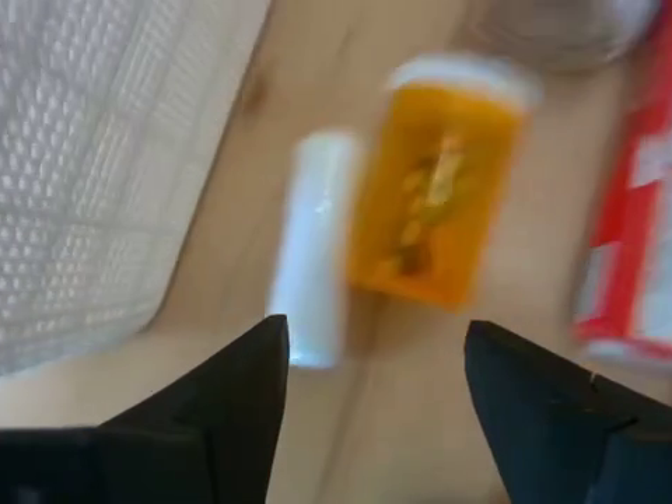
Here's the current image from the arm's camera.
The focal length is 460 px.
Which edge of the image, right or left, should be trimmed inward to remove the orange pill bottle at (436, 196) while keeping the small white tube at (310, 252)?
Right.
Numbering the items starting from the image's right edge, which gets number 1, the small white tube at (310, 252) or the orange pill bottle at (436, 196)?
The orange pill bottle.
